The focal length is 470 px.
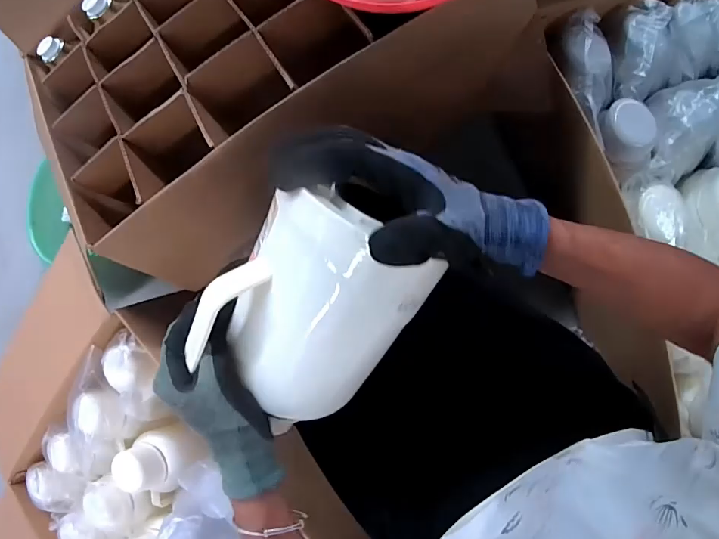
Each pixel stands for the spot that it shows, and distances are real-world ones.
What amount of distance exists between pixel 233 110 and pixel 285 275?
0.38 m

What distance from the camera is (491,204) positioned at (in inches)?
11.92

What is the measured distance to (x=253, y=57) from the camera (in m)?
0.58

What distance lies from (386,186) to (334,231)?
0.05 meters

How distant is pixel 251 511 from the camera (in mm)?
316

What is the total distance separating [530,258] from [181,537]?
65.7 cm

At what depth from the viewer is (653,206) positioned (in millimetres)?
507

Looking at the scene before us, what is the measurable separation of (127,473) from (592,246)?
2.439 feet

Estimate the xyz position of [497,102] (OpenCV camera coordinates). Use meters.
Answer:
(0.228, -0.262, 0.680)

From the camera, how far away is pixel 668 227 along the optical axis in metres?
0.49

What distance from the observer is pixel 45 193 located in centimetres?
95.9

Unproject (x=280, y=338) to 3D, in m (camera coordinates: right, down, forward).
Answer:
(-0.051, 0.045, 0.297)

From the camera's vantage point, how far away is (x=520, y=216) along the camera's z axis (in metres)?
0.30

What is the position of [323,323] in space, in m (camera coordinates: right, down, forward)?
(-0.023, 0.034, 0.290)

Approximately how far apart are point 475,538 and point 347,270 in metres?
0.28

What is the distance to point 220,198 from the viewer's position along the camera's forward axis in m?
0.57

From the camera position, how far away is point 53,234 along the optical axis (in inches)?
38.57
